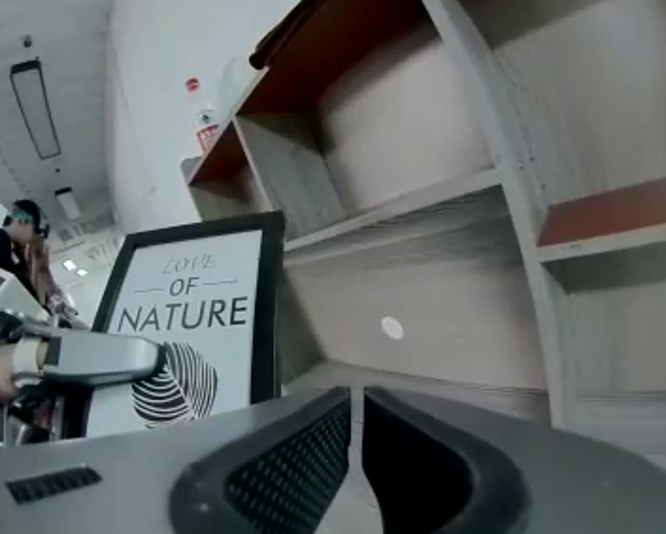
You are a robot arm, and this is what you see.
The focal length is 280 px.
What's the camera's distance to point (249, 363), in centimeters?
I'd estimate 16.3 centimeters.

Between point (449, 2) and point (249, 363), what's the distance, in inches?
About 12.6 inches apart.

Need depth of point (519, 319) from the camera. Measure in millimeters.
Estimated at 342 millimeters.

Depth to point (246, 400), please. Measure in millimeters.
Close to 151 millimeters.

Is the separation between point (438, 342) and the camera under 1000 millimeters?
yes

